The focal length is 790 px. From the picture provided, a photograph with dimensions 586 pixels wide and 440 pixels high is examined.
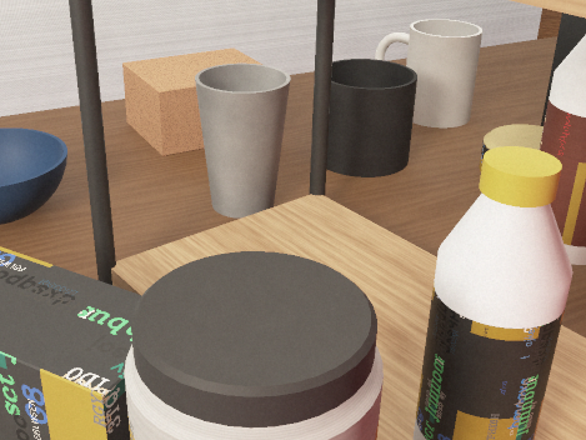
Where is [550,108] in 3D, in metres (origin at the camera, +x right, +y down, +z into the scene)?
(0.179, -0.078, 0.550)

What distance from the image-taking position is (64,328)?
35.9cm

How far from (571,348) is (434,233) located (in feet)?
0.566

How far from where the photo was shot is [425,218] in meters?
0.630

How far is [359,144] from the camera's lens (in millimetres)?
680

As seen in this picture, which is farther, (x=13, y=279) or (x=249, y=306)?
(x=13, y=279)

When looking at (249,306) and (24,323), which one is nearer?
(249,306)

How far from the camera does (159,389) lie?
0.227m

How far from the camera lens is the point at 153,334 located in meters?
0.234

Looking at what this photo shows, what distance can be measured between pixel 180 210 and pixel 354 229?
14.6 centimetres

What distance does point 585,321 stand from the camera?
51.0 centimetres

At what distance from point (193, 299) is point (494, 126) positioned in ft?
2.035

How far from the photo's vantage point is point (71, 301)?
1.238ft

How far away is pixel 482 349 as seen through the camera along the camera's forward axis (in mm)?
325

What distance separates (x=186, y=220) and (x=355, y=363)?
1.319 ft

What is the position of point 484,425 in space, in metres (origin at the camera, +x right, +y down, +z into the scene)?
(0.083, 0.089, 0.343)
